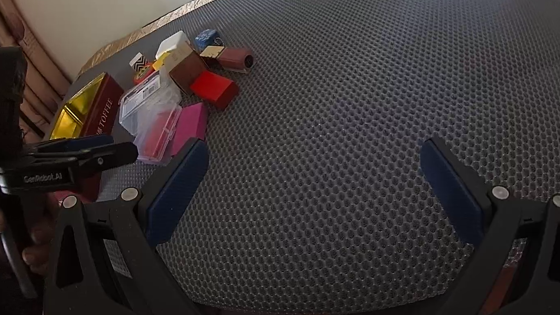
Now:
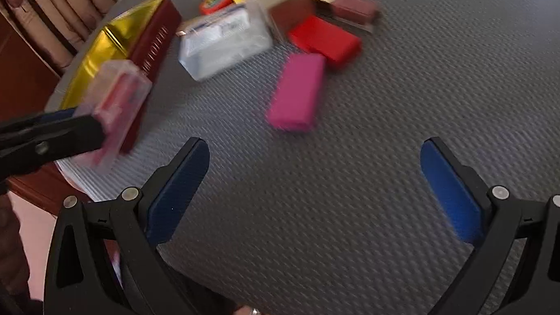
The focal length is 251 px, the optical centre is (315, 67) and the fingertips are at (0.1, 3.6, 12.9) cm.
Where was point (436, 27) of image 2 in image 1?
[303, 54]
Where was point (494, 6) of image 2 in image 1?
[357, 21]
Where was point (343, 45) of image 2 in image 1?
[222, 88]
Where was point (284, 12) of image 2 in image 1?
[180, 73]
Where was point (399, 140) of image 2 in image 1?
[264, 150]
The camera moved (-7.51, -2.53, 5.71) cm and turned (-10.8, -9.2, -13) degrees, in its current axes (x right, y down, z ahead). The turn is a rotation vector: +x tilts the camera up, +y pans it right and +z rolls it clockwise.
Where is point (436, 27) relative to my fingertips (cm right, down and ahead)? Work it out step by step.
Match in image 1: (303, 54)
Lens distortion: too large to triangulate
Depth by eye ≈ 20.8 cm
Right of the camera ≈ 10.9 cm
Down from the camera ≈ -3.7 cm
From the fingertips = (right, down, depth) - fingertips = (10.9, -3.7, 20.8) - (0.1, 3.6, 12.9) = (10.8, -7.3, 7.9) cm
Would the fingertips close on that exact spot? no
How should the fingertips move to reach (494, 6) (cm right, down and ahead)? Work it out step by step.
Match in image 1: (357, 21)
Lens distortion: too large to triangulate
Depth by eye ≈ 20.6 cm
Right of the camera ≈ 18.5 cm
Down from the camera ≈ -6.3 cm
From the fingertips = (right, down, depth) - fingertips = (18.5, -6.3, 20.6) - (0.1, 3.6, 12.9) = (18.4, -9.9, 7.7) cm
Would the fingertips close on that exact spot? no
